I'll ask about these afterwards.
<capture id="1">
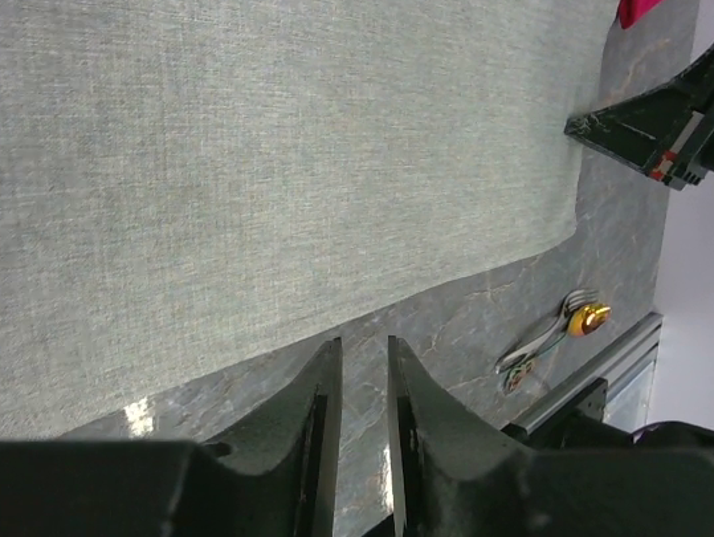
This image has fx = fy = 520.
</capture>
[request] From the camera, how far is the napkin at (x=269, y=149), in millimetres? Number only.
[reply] 238
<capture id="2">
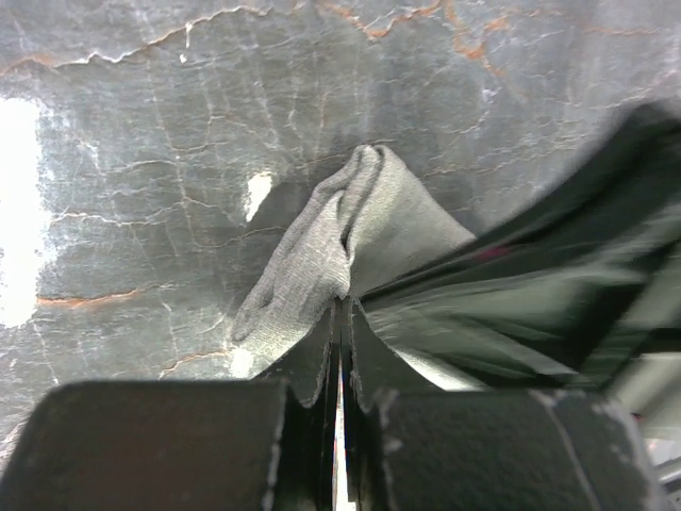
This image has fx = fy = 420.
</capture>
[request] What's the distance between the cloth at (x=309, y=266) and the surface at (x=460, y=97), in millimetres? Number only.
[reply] 104
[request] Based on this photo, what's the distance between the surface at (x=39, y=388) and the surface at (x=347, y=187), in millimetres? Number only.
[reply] 129
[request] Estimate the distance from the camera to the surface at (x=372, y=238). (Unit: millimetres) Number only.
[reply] 165
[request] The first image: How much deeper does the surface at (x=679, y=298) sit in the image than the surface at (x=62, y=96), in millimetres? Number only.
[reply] 529
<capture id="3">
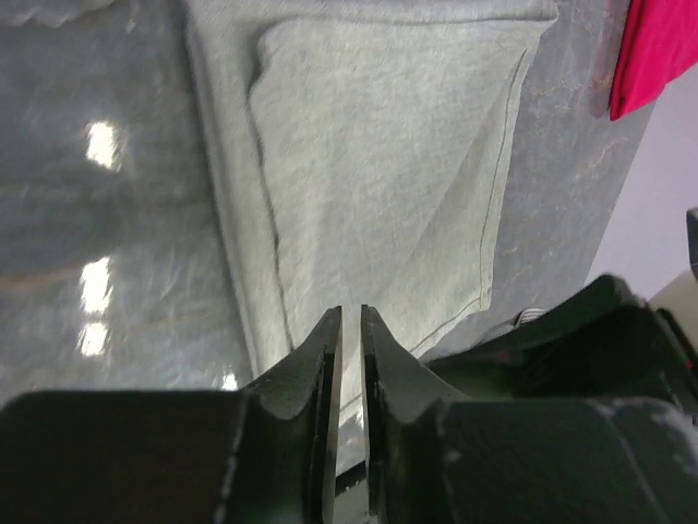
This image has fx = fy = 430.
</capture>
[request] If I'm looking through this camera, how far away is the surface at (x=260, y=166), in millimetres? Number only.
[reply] 180
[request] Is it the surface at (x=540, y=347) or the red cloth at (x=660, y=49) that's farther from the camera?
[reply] red cloth at (x=660, y=49)
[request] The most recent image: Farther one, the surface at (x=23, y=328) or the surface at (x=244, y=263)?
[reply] surface at (x=244, y=263)
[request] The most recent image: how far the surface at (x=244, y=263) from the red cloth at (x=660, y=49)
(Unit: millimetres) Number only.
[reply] 517
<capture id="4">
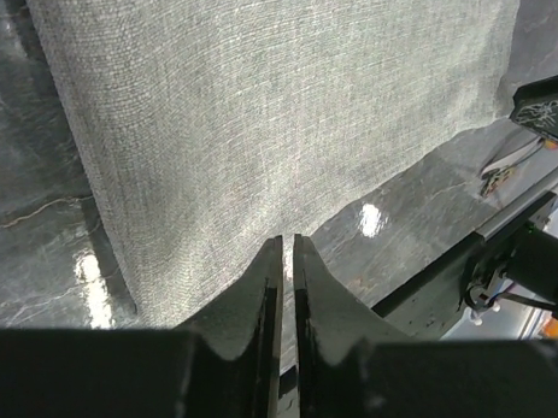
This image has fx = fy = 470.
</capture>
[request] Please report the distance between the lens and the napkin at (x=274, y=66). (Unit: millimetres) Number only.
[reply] 160
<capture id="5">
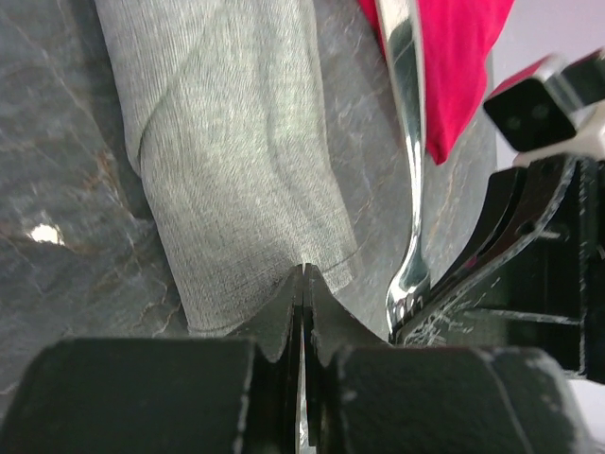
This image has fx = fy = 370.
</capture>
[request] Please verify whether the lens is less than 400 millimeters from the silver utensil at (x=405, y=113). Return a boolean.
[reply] True
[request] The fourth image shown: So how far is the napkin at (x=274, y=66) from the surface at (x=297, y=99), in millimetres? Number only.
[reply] 19
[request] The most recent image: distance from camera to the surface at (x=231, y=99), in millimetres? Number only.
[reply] 133
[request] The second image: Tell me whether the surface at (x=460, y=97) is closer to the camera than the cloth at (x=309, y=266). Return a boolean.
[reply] False
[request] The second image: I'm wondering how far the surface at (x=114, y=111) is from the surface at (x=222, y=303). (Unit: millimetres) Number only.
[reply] 76
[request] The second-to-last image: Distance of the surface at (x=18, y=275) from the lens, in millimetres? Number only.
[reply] 135
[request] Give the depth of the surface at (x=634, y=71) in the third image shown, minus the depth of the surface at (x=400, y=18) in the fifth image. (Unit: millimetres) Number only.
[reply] 212
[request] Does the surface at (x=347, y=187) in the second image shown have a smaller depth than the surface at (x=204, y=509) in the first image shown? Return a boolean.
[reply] False
